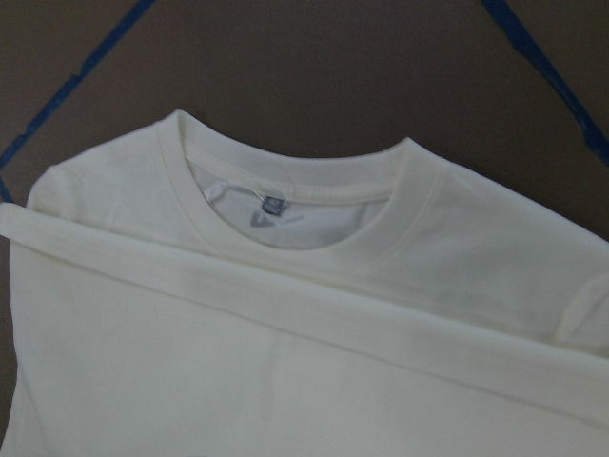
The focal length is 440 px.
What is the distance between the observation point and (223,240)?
314mm

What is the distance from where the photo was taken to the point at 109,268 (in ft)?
1.150

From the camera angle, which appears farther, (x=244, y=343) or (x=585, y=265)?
(x=244, y=343)

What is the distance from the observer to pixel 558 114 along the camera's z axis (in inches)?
9.45

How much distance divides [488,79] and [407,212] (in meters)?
0.088

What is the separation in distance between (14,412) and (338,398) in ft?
1.020

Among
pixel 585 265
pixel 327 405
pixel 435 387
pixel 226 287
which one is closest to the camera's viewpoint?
pixel 585 265

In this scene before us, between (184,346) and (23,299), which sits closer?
(184,346)

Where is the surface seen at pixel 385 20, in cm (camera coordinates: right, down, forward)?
(4.9, -12.6, 26.9)

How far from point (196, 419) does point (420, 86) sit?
27.9cm

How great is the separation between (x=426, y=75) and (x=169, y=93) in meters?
0.181

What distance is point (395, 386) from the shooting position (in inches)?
10.91

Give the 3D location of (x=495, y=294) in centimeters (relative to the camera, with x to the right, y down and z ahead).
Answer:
(11.0, 3.9, 25.6)

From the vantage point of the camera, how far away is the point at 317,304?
292 mm

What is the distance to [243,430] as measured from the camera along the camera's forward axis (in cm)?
31.7

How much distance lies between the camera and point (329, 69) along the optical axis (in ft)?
0.926

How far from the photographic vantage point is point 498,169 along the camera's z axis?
25.2cm

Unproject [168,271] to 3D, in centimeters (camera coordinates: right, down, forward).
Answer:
(-10.2, 3.4, 32.9)

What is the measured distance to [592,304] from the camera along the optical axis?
0.240 metres

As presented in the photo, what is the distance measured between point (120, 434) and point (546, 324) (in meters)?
0.322

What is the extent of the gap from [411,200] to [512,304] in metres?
0.083

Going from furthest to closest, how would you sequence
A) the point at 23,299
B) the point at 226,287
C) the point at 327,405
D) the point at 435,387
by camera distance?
the point at 23,299 > the point at 226,287 > the point at 327,405 > the point at 435,387
